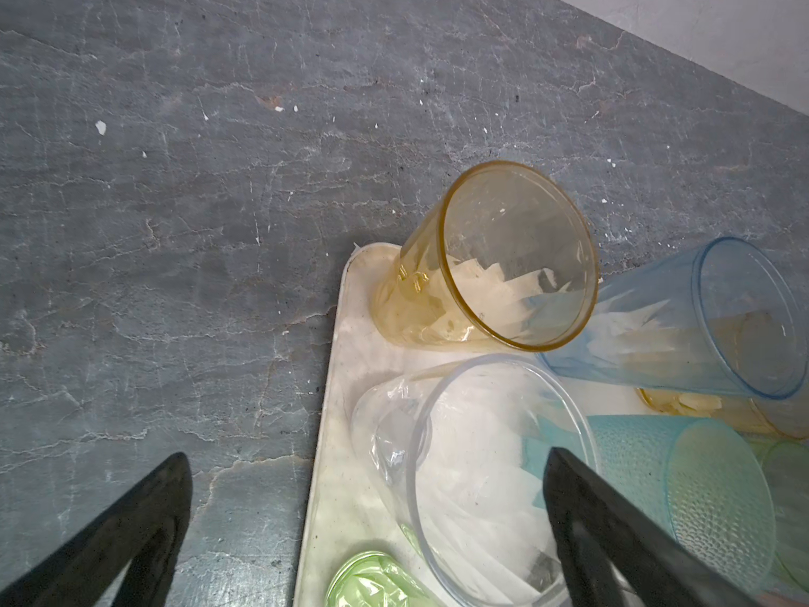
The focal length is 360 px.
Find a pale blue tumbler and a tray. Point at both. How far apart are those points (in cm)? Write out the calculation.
Pale blue tumbler: pixel (693, 325), depth ≈ 18.7 cm
Tray: pixel (350, 524), depth ≈ 23.8 cm
Difference in the image plane ≈ 22.5 cm
Depth difference = 23.8 - 18.7 = 5.1 cm
Distance = √(difference in the image plane² + depth difference²) = √(22.5² + 5.1²) = 23.1 cm
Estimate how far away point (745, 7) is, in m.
0.466
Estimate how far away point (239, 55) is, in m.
0.307
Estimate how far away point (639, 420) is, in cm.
21.7
